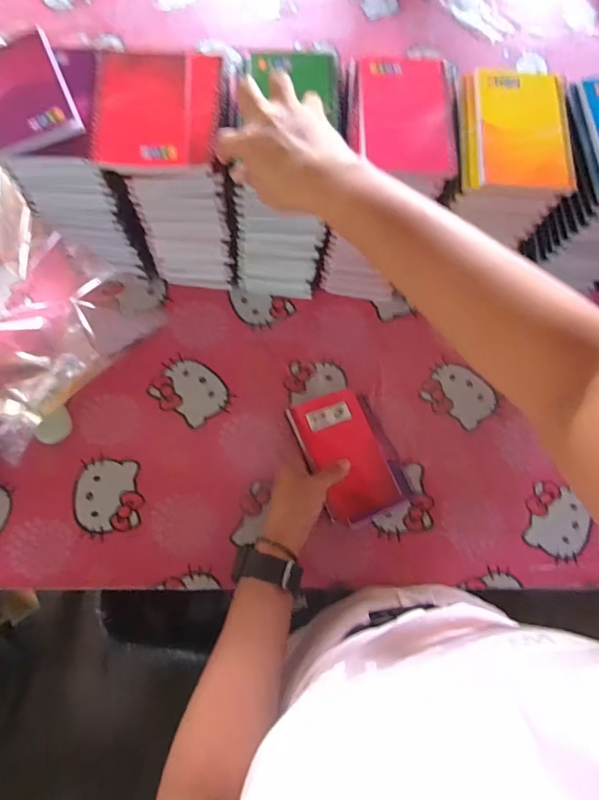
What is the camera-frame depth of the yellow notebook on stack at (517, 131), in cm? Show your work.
Edge pixels: (516, 71), (516, 189)
Physical size parallel to the image plane: about 10.7 cm
Size in pixels = 189 - 71 = 118 px
Focal length: about 470 px
Depth = focal length * physical size / size in pixels = 470 * 10.7 / 118 = 42.6 cm
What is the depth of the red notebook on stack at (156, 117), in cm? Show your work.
Edge pixels: (93, 110), (219, 110)
Physical size parallel to the image plane: about 11.4 cm
Size in pixels = 219 - 93 = 126 px
Depth = focal length * physical size / size in pixels = 470 * 11.4 / 126 = 42.5 cm
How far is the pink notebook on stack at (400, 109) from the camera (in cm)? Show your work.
Edge pixels: (405, 56), (405, 173)
Physical size parallel to the image plane: about 10.6 cm
Size in pixels = 173 - 56 = 117 px
Depth = focal length * physical size / size in pixels = 470 * 10.6 / 117 = 42.6 cm
